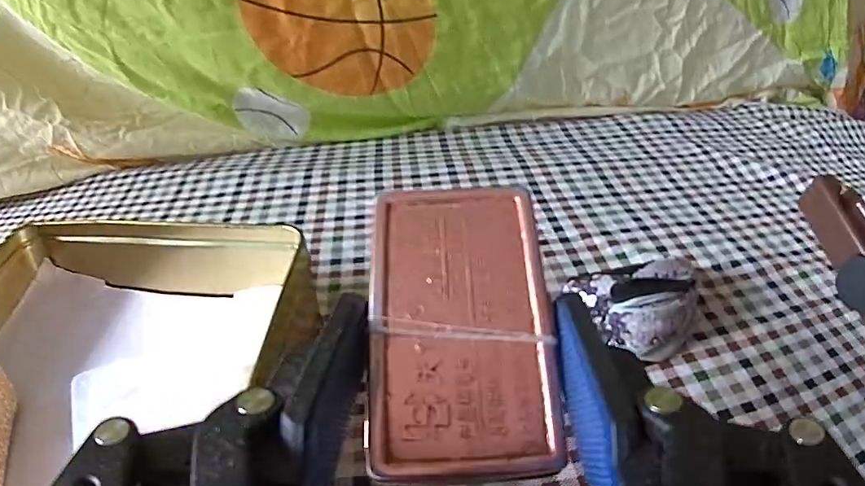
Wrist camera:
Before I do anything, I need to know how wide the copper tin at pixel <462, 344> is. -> about 0.041 meters
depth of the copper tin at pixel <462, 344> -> about 0.106 meters
